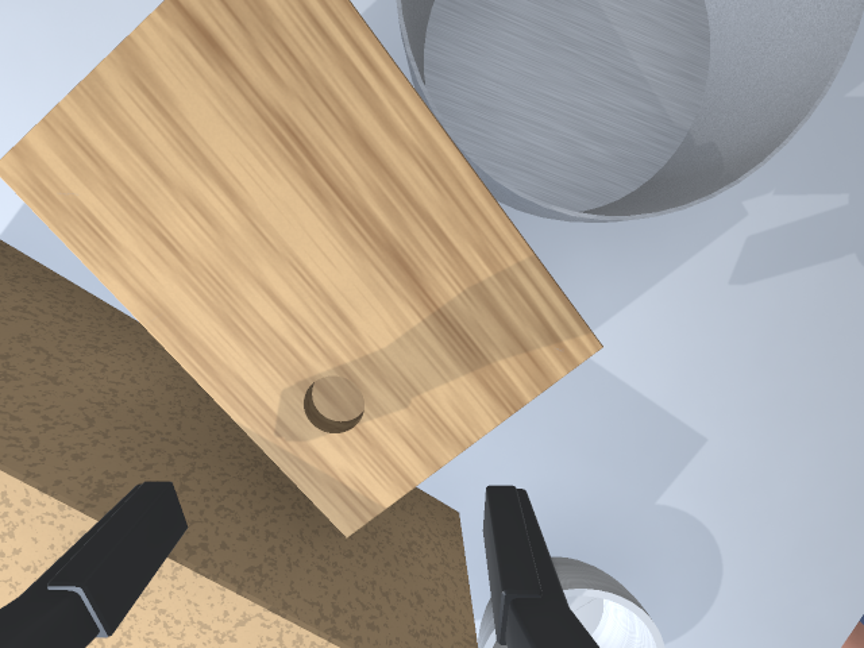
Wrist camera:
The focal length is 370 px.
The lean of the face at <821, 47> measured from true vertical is 4 deg.
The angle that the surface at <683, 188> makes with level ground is 83 deg.
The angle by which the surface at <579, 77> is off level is 0 deg.
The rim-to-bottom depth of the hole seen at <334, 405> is 1 cm.
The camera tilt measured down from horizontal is 80 deg.
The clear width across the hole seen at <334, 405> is 2 cm.
